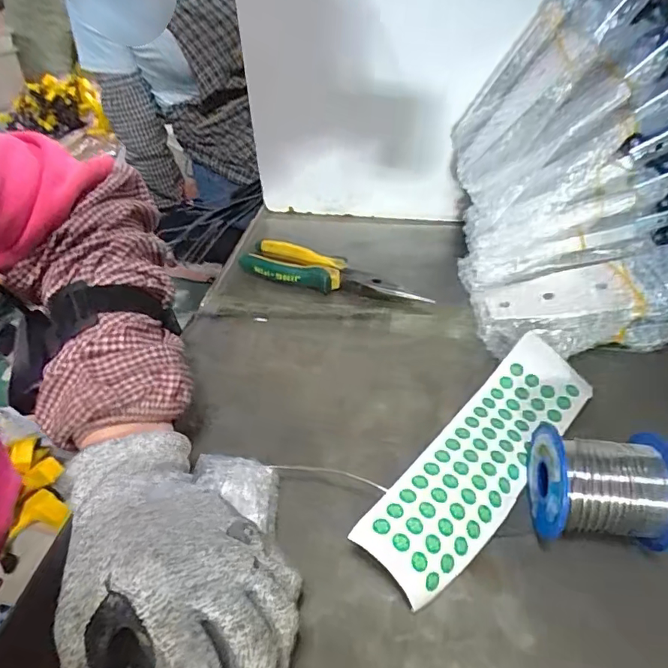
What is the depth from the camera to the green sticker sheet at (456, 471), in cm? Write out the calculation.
Opposite edges: (571, 366), (388, 571)
Physical size across the line of sight ≈ 17.7 cm
Size in pixels = √((571 − 388)² + (571 − 366)²) = 275 px
Focal length ≈ 490 px
Distance = focal length × physical size ÷ size in pixels = 490 × 17.7 ÷ 275 = 31.5 cm
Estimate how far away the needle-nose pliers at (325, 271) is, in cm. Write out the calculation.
Opposite edges: (244, 254), (435, 301)
Physical size across the line of sight ≈ 19.5 cm
Size in pixels = √((435 − 244)² + (301 − 254)²) = 197 px
Distance = focal length × physical size ÷ size in pixels = 490 × 19.5 ÷ 197 = 48.5 cm
